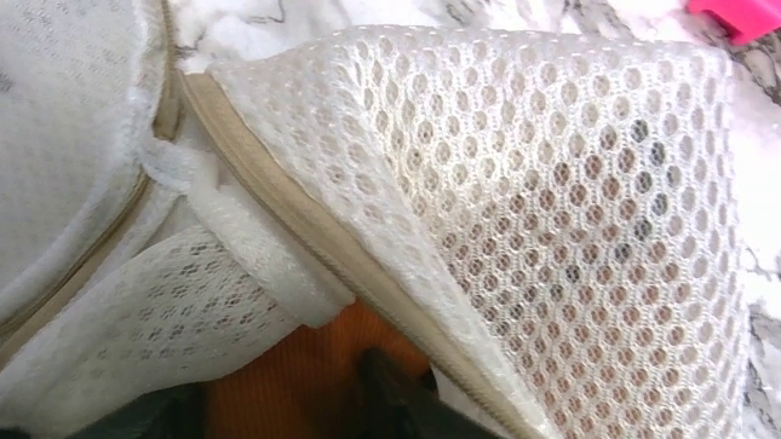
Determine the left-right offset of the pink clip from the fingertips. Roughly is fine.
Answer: The off-center distance of the pink clip from the gripper centerline is 15 cm right.
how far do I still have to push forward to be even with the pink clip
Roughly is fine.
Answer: Moving straight along its axis, the tool tip reaches the level of the pink clip after 9 cm.
